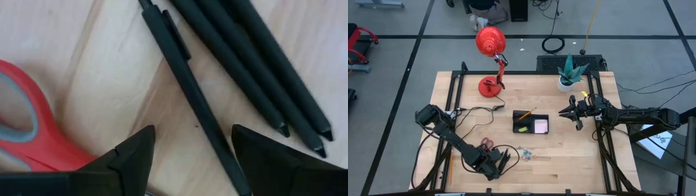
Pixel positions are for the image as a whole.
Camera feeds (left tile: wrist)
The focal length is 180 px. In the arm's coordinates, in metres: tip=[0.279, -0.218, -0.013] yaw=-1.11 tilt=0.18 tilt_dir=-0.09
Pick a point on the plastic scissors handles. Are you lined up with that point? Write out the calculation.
Plastic scissors handles: pixel (24, 131)
Spot straight below the gripper: (191, 130)
Gap right in the picture ≈ -0.092 m
Gap up in the picture ≈ 0.006 m
Picture right, in the arm's axes = (cos(yaw), sin(yaw)) = (cos(-1.11), sin(-1.11)) = (0.445, -0.896)
Picture up, in the arm's axes = (-sin(yaw), cos(yaw)) = (0.896, 0.445)
Move = gap right × picture right + gap up × picture up = -0.092 × (0.445, -0.896) + 0.006 × (0.896, 0.445) = (-0.036, 0.085) m
Target = tip + move = (0.279, -0.218) + (-0.036, 0.085) = (0.243, -0.133) m
Distance to move = √((-0.036)² + 0.085²) = 0.092 m
Lined up (within 0.02 m)? 0.092 ≥ 0.02, so no
